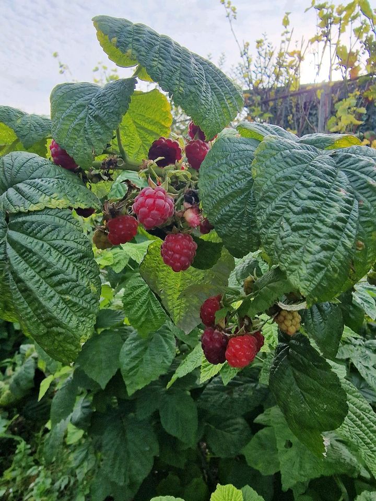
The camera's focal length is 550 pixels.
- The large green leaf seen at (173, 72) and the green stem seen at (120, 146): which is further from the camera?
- The green stem.
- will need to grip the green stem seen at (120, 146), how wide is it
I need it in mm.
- 3 mm.
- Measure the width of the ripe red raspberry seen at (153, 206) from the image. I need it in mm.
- 20 mm.
